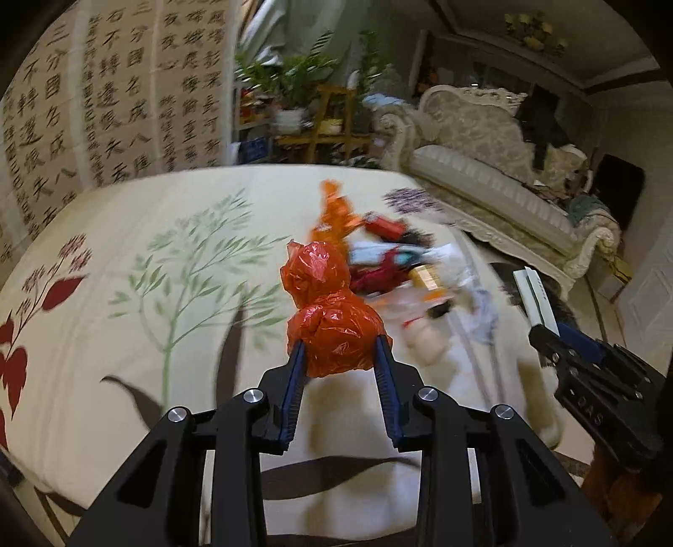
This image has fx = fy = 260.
Now find how far the table at pixel column 126, row 261 is from point column 401, row 123.
approx. 166.7 centimeters
Of the crumpled orange-red plastic bag at pixel column 332, row 316 and the table at pixel column 126, row 261, which has the smaller depth?
the crumpled orange-red plastic bag
how far away is point column 306, row 258 from the camera in this shot
approx. 14.2 centimeters
What's the distance from my viewpoint to point column 208, row 471?
approx. 9.2 centimeters
distance camera point column 401, row 123
approx. 139.3 centimeters
What's the range from the camera to point column 411, row 317?
approx. 20.5 centimeters
Please verify whether the lens is less than 80 centimeters from point column 331, row 139.
no
